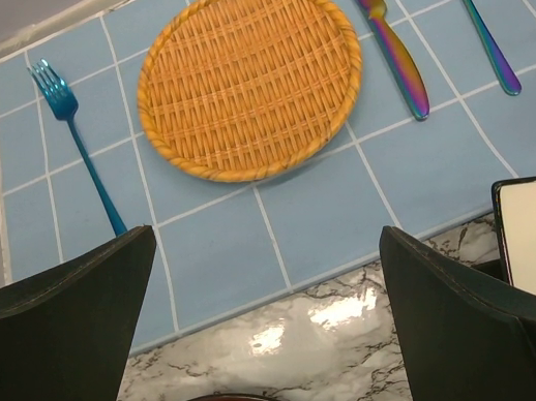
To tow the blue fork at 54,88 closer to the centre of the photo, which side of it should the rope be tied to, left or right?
right
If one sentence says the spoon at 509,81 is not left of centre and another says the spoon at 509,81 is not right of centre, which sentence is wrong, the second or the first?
the second
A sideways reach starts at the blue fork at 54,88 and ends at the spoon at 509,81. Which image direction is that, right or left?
right
